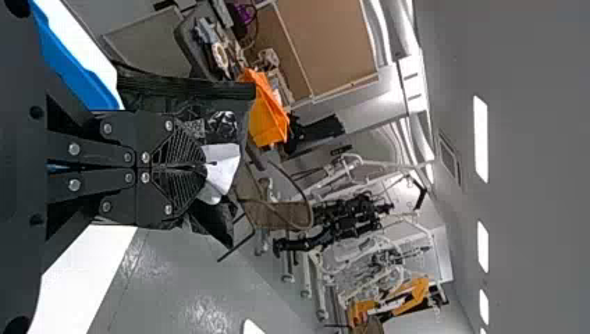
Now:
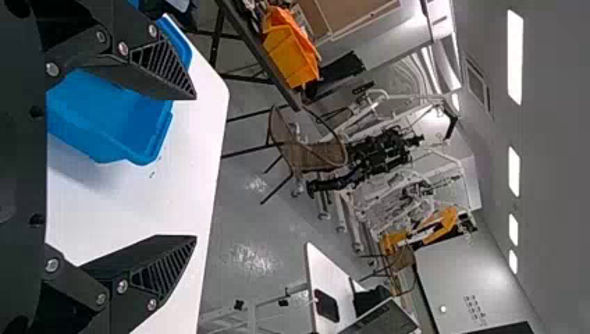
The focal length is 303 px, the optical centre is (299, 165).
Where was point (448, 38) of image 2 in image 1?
[423, 113]
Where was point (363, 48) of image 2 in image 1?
[344, 112]
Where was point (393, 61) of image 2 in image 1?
[371, 128]
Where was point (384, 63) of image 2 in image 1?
[363, 129]
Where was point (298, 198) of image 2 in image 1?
[261, 257]
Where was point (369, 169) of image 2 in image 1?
[339, 232]
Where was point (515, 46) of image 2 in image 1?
[481, 128]
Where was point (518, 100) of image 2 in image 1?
[485, 179]
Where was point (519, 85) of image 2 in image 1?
[486, 165]
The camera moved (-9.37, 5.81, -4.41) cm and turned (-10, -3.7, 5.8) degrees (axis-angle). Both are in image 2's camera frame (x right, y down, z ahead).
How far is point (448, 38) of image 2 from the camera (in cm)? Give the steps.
Same point in image 1: (423, 113)
Lens distortion: small
Without the rotation = (423, 113) rotated by (10, 3.7, -5.8) degrees = (444, 39)
Shift in x = 444 - 448 = -4 px, too small to triangulate
Depth ≈ 476.0 cm
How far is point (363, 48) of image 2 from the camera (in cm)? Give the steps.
Same point in image 1: (344, 112)
Lens distortion: small
Without the rotation = (344, 112) rotated by (10, 3.7, -5.8) degrees = (358, 49)
Shift in x = 358 - 363 = -5 px, too small to triangulate
Depth ≈ 526.7 cm
